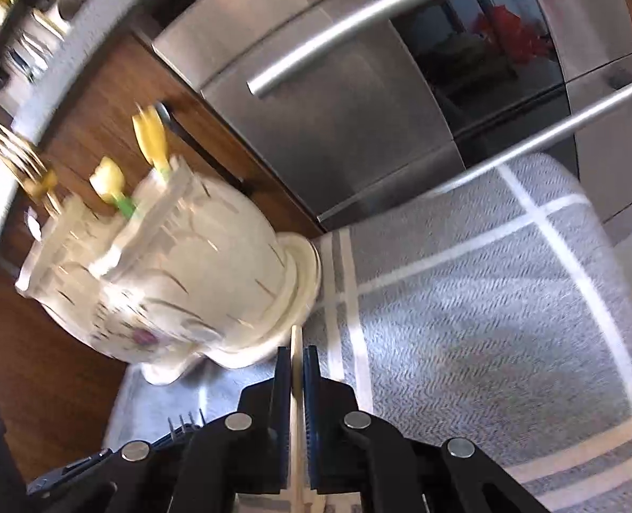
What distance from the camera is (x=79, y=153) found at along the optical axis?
312mm

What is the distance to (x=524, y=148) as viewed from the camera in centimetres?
31.1

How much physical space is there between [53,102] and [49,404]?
46.8 centimetres

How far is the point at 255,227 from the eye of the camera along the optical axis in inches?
6.63

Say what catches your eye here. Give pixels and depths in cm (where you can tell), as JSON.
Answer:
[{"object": "wooden chopstick", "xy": [295, 434]}, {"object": "wooden cabinet", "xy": [30, 333], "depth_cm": 39.8}, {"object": "grey checked cloth", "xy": [483, 313], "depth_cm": 13.7}]

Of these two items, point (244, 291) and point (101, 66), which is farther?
point (101, 66)

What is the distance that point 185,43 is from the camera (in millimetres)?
256

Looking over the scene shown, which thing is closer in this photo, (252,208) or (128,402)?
(252,208)

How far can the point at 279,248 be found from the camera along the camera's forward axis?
18.7 cm

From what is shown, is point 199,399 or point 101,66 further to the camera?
point 101,66

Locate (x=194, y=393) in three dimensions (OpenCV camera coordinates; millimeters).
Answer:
(-93, 105, 223)

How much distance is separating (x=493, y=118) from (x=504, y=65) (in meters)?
0.987

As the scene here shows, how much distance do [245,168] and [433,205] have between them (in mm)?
233

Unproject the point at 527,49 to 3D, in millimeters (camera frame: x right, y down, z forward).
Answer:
(853, -838, 910)

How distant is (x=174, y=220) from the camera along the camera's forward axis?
0.139 m

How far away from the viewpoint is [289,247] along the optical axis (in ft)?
0.679

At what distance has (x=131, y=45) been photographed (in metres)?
0.245

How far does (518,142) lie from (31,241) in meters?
0.733
